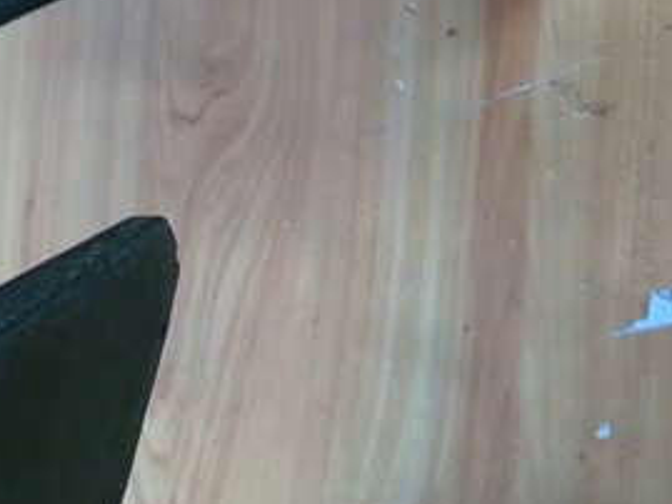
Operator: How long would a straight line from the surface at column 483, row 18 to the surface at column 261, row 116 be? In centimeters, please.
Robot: 7.2 cm.
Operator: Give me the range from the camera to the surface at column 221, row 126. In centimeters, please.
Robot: 26.8 cm.
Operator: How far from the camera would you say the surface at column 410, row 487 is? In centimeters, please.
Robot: 23.2 cm.
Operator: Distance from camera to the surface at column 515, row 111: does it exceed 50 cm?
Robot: No.
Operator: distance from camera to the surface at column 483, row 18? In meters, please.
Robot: 0.210 m.
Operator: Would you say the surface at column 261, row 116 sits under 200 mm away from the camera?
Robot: No.
